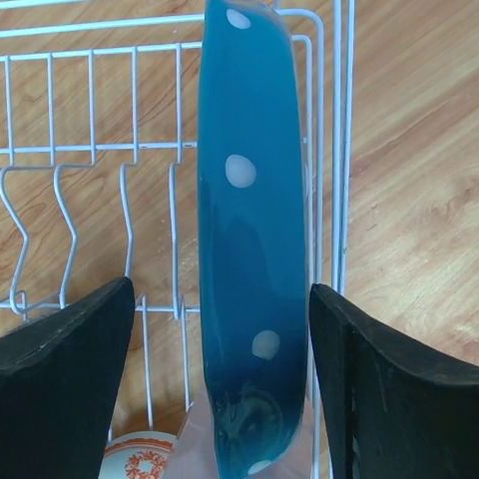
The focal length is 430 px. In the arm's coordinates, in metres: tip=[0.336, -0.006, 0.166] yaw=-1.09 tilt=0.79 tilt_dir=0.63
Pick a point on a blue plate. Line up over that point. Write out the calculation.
Blue plate: at (253, 266)
Spot straight below the gripper: (263, 241)
Gap right in the image ≈ 0.017 m, ignoring height (the point only appears left of the landing spot because of the viewpoint)
Gap up in the image ≈ 0.016 m, ignoring height (the point only appears below the landing spot because of the viewpoint)
Image right, in the arm's axes = (cos(yaw), sin(yaw)) = (cos(-1.09), sin(-1.09)) = (0.462, -0.887)
Image up, in the arm's axes = (-sin(yaw), cos(yaw)) = (0.887, 0.462)
Move = gap right × image right + gap up × image up = 0.017 × (0.462, -0.887) + 0.016 × (0.887, 0.462) = (0.022, -0.008) m
Target = tip + move = (0.336, -0.006) + (0.022, -0.008) = (0.358, -0.014) m
Length of the move = √(0.022² + (-0.008)²) = 0.023 m
Lined up before the move (within 0.02 m)? 0.023 ≥ 0.02, so no
